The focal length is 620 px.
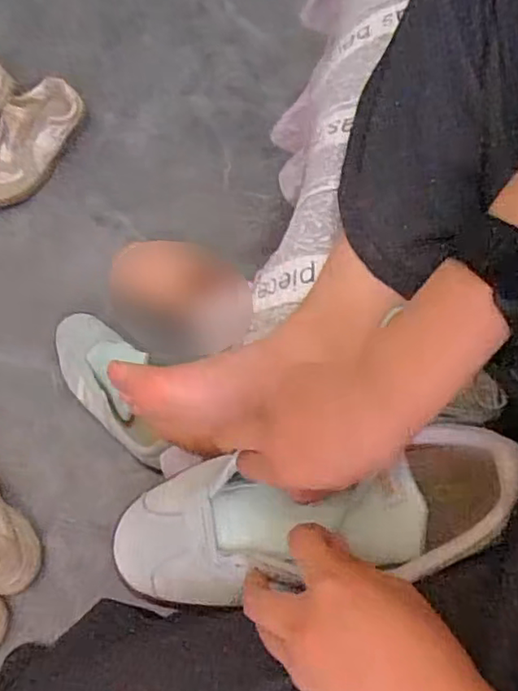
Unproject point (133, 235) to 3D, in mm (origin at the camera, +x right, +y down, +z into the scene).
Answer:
(-197, -172, 975)

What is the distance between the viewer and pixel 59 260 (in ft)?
3.091

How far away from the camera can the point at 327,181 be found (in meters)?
0.514

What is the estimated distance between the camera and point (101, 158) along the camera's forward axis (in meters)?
0.972

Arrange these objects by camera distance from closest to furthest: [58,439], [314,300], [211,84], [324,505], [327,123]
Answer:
1. [324,505]
2. [314,300]
3. [327,123]
4. [58,439]
5. [211,84]

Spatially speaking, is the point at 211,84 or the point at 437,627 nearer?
the point at 437,627

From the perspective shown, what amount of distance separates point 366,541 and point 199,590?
0.358 feet

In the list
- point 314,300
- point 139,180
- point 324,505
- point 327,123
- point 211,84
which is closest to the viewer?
point 324,505

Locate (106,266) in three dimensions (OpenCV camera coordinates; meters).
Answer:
(-0.233, -0.121, 0.947)

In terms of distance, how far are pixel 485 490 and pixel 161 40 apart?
954 mm

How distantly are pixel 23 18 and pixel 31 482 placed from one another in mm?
811

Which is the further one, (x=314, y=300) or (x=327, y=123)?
(x=327, y=123)

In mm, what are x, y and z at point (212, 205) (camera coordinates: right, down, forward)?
(-75, -226, 1011)

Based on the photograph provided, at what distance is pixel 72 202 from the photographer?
957mm

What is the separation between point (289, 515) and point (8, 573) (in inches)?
19.47

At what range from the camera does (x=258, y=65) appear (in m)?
1.066

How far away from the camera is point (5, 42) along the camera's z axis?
3.661 ft

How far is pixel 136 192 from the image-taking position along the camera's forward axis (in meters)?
0.991

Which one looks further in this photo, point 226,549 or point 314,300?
point 314,300

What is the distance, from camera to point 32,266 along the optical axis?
92.7 centimetres

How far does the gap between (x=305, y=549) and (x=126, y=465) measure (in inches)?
22.74

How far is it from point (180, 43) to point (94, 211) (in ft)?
1.109

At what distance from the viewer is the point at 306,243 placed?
1.662 ft
